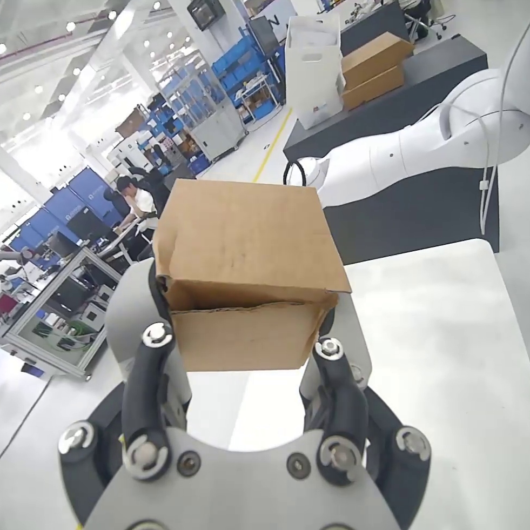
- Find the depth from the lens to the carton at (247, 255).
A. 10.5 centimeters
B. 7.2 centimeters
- A
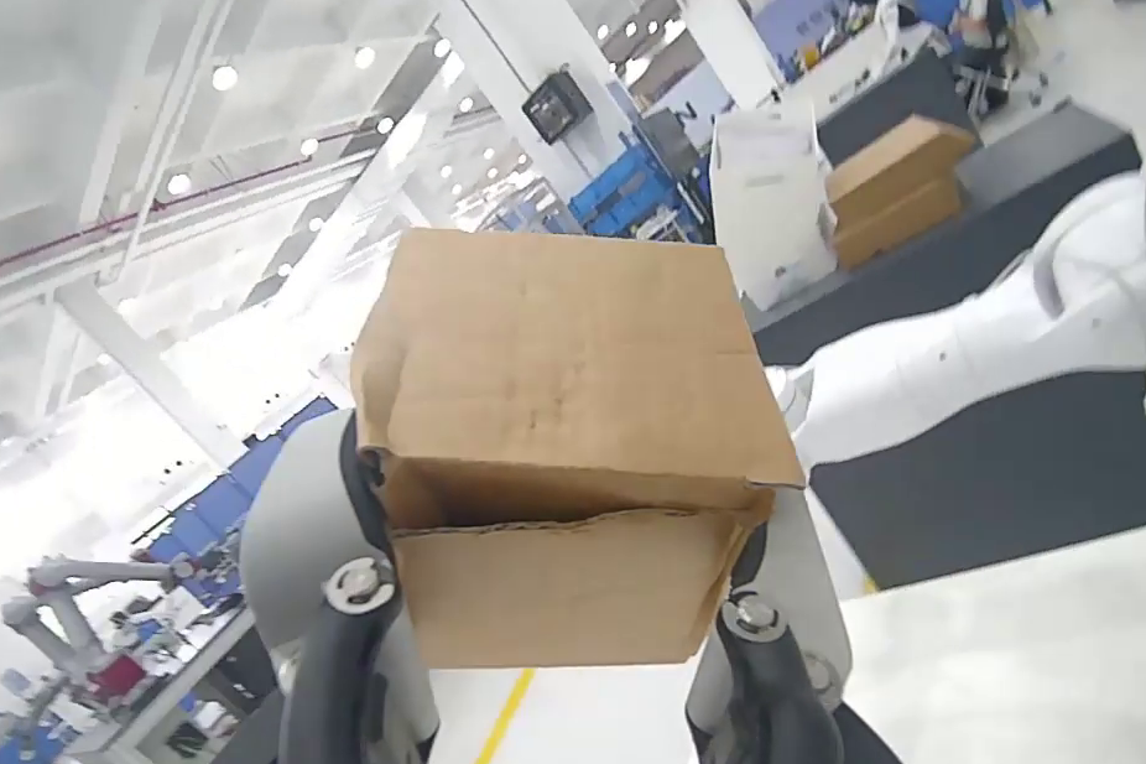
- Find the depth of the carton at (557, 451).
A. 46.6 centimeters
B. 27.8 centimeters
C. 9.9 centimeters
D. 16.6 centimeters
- C
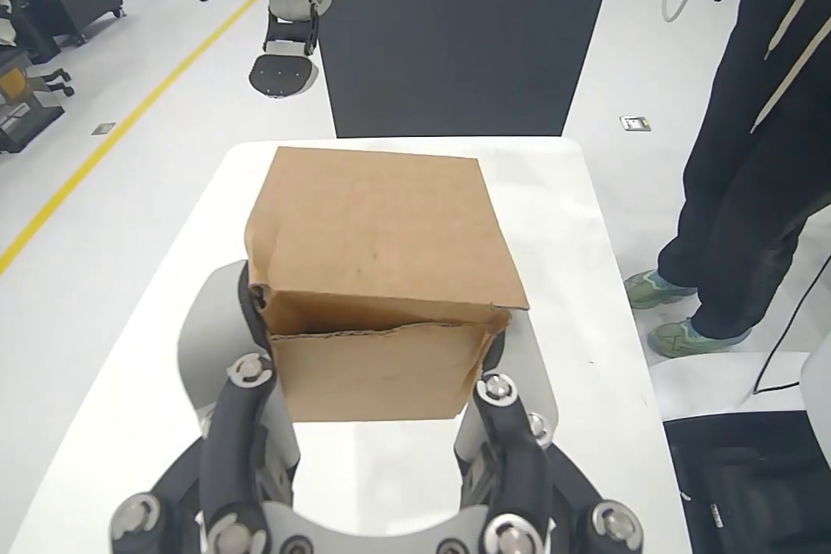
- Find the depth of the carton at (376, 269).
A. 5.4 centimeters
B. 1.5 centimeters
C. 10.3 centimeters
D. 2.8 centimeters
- C
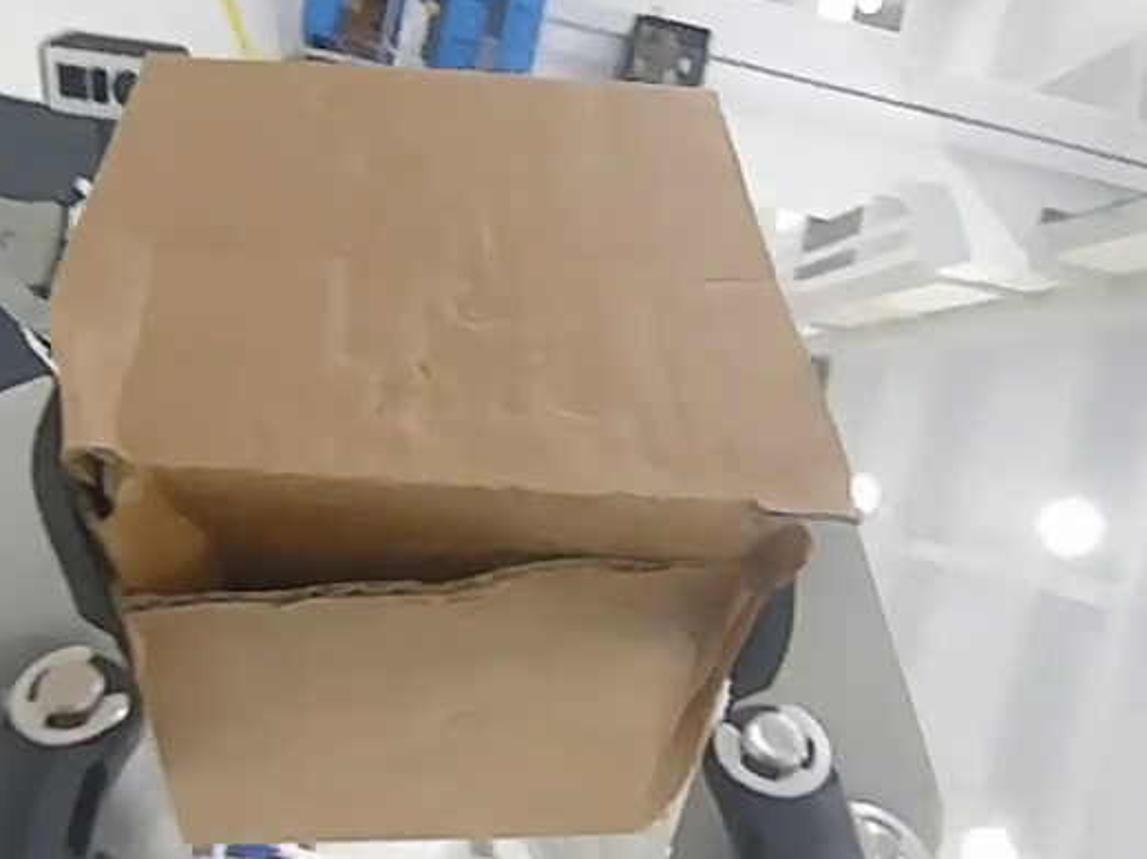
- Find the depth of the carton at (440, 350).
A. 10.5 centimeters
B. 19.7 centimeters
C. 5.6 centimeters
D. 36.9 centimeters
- A
